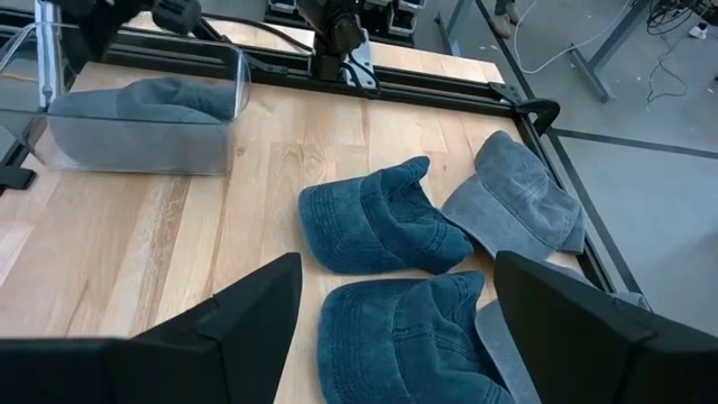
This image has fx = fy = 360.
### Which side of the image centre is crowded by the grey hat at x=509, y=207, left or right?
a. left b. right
b.

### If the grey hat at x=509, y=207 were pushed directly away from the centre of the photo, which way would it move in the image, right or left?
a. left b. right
b.

